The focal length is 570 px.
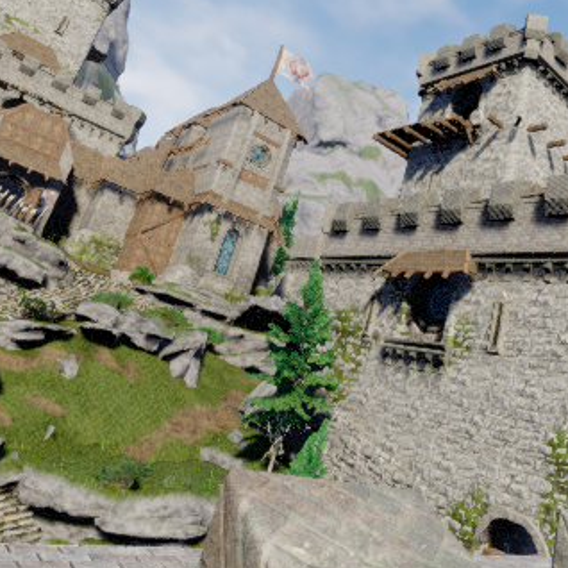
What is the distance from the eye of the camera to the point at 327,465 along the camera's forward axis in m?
29.9

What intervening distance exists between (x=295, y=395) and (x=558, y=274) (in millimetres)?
13608

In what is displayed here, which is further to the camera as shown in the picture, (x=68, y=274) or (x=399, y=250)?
(x=68, y=274)

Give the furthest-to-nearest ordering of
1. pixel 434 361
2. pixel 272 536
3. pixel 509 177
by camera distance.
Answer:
pixel 509 177, pixel 434 361, pixel 272 536

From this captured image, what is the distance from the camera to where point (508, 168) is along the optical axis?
3305 cm

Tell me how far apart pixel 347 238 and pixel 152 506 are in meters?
17.2

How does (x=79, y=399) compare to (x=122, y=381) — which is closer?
(x=79, y=399)

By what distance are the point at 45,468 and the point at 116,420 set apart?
5783mm

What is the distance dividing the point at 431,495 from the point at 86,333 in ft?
66.7

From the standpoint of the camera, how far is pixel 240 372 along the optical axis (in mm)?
41710

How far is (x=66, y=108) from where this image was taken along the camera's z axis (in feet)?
198

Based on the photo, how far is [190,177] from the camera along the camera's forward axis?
50.0 m

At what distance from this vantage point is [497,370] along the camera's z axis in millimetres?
23773

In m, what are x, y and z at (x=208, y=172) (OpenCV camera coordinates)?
(-6.07, -9.54, 48.62)

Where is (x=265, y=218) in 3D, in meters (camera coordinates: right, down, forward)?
(-1.34, -5.75, 49.31)

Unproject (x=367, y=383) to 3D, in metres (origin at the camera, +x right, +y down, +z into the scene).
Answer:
(4.45, 4.91, 30.20)

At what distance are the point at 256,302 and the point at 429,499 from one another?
72.5ft

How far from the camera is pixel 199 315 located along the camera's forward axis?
145ft

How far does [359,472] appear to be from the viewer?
27990 millimetres

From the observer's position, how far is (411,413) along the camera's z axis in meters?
27.1

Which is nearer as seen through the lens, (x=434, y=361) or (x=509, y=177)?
(x=434, y=361)

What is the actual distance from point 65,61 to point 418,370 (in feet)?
185

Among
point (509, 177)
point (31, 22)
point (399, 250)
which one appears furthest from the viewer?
point (31, 22)
